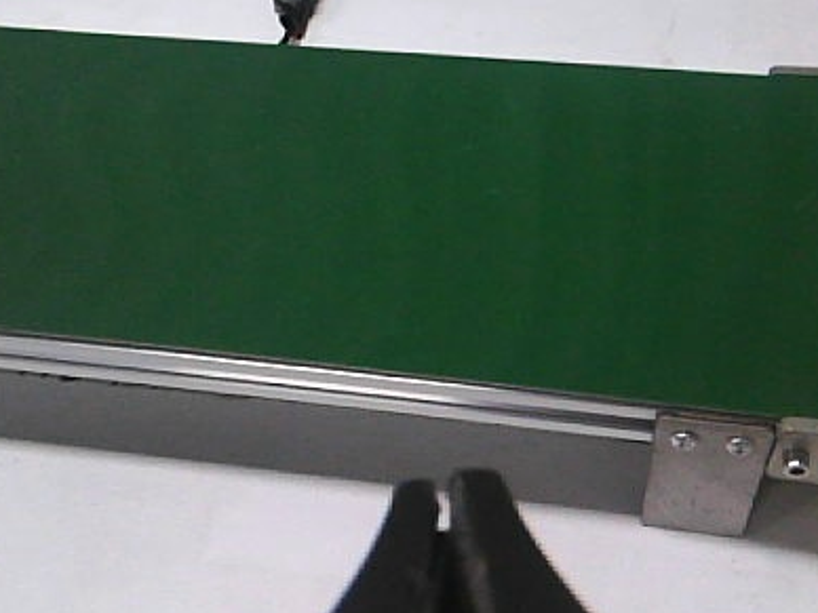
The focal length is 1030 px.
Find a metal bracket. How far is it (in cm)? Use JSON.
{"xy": [709, 460], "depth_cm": 30.7}
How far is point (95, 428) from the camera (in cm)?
38.3
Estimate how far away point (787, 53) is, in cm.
49.7
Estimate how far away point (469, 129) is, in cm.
37.5
